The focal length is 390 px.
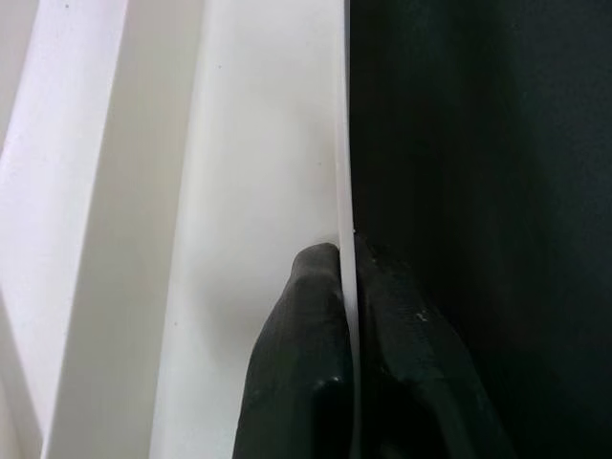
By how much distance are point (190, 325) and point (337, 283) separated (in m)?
0.060

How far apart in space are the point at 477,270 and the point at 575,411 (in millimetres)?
33

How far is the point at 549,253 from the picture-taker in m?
0.089

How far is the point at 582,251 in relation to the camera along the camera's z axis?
0.087m

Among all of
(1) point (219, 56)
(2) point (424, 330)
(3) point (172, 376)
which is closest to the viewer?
(2) point (424, 330)

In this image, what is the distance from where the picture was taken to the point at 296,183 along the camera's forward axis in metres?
0.116

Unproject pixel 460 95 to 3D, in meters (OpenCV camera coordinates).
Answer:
(0.042, -0.036, 0.108)

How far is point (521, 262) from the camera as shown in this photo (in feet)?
0.295

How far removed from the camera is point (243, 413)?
0.189 ft

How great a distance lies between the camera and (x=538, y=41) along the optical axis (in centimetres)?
10.3

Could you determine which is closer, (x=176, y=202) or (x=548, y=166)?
(x=548, y=166)

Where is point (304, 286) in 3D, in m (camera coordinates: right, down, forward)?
(-0.001, 0.011, 0.070)

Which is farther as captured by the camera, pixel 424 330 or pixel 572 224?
pixel 572 224

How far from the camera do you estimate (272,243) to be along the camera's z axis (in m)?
0.112

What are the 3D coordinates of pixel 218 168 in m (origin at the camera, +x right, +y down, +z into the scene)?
(-0.030, -0.019, 0.132)

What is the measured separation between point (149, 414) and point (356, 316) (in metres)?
0.075

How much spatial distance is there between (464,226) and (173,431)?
0.093 meters

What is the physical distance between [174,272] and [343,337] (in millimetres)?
75

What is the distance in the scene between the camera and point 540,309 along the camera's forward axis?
86mm

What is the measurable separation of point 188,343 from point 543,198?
0.099 meters

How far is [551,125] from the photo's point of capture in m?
0.097

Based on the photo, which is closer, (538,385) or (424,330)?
(424,330)

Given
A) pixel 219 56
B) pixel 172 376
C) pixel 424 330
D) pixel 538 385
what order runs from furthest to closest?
pixel 219 56
pixel 172 376
pixel 538 385
pixel 424 330
